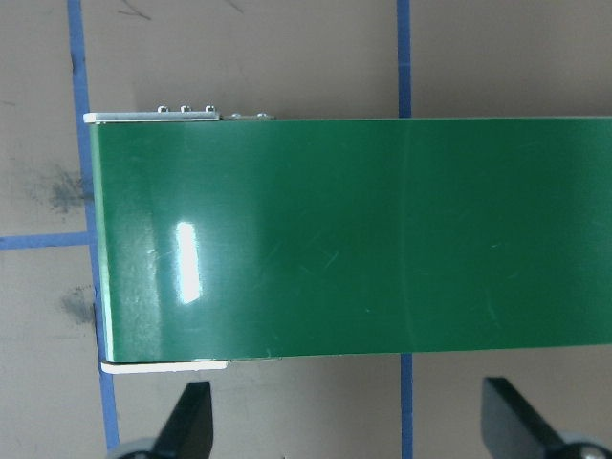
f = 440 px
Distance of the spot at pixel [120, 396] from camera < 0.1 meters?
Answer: no
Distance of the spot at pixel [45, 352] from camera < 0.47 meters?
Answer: yes
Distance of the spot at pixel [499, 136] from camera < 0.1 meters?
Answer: no
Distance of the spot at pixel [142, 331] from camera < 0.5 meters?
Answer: yes
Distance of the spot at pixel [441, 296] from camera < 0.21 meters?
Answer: no
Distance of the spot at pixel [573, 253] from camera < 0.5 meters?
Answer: yes
